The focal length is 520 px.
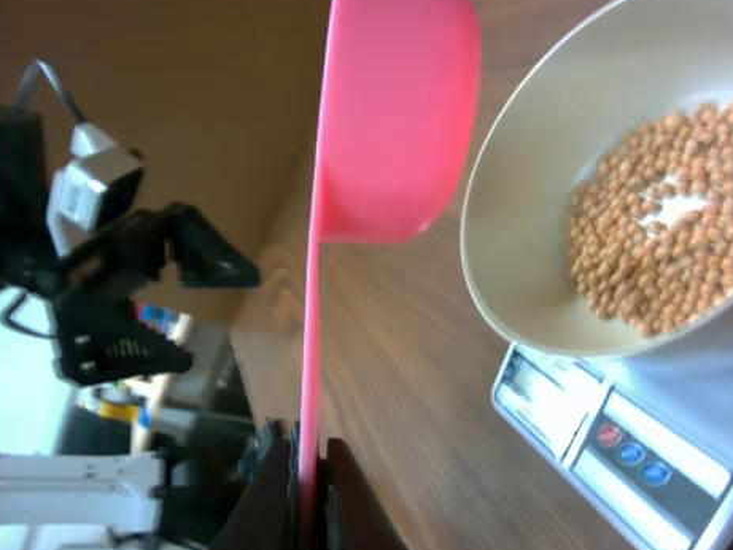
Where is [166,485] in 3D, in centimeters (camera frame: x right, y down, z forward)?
(-19.8, 20.9, 49.0)

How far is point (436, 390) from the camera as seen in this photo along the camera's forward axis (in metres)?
0.44

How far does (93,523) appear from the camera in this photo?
0.45m

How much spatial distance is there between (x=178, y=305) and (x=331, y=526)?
40.95 inches

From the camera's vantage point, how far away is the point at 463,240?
0.30m

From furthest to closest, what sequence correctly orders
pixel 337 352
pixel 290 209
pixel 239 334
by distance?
1. pixel 239 334
2. pixel 290 209
3. pixel 337 352

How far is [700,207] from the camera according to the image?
9.80 inches

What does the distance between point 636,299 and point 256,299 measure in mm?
770

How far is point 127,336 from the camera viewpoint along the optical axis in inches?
11.26

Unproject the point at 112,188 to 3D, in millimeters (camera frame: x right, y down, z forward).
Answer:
(-147, -50, 283)

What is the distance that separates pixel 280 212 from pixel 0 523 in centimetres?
66.3

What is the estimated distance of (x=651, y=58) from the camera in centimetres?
26.2

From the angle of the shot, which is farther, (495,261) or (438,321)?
(438,321)

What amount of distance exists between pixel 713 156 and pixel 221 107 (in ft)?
2.68

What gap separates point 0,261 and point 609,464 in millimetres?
395

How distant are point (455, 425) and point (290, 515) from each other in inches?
14.28

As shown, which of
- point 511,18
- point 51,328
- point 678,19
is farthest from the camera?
point 511,18

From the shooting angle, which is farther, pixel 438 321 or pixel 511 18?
pixel 511 18

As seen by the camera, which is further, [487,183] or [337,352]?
[337,352]

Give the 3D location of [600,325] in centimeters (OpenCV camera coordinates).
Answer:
(11.6, 2.5, 27.2)

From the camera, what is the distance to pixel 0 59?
762 millimetres

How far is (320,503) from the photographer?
7.7cm

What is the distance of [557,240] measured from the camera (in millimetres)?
311
